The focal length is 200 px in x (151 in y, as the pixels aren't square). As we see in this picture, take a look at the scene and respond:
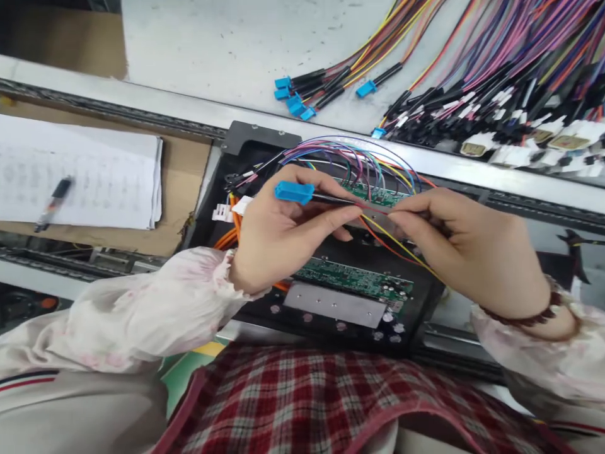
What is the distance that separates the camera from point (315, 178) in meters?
0.128

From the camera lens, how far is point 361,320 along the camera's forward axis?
219 millimetres

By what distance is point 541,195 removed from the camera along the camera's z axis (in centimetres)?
22.1

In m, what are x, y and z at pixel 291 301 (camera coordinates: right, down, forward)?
(-0.012, 0.111, 0.225)

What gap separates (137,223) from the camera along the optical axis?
0.376m

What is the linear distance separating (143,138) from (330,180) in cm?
40.0

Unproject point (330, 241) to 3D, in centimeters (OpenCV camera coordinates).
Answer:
(3.6, 2.5, 24.7)

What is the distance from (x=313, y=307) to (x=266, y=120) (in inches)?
11.86

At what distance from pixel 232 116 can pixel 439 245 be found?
0.968 ft

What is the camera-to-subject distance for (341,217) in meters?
0.148

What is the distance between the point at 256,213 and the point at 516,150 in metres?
0.300

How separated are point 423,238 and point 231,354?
0.268m

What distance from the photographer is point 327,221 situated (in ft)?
0.482

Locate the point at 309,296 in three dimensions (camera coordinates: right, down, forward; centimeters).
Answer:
(0.9, 10.4, 22.4)

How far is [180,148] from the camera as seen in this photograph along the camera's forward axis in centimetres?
37.2

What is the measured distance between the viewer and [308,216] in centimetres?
17.1

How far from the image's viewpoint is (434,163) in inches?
8.98
